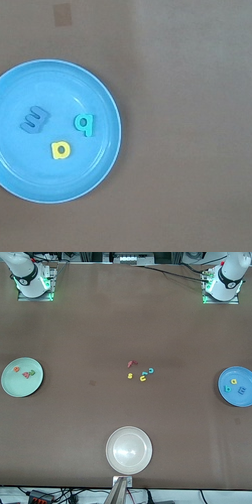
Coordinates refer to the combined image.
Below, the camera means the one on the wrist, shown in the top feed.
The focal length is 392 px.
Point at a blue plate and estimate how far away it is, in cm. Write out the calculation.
Position in the image: (42, 183)
Edge pixels: (48, 60), (48, 202)
Span in the image = 202 − 60 = 142 px
Physical span ≈ 19.8 cm
Depth = focal length × physical span / span in the image = 392 × 19.8 / 142 = 54.7 cm
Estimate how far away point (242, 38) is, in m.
0.540
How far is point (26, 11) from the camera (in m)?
0.536
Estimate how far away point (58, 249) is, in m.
0.577
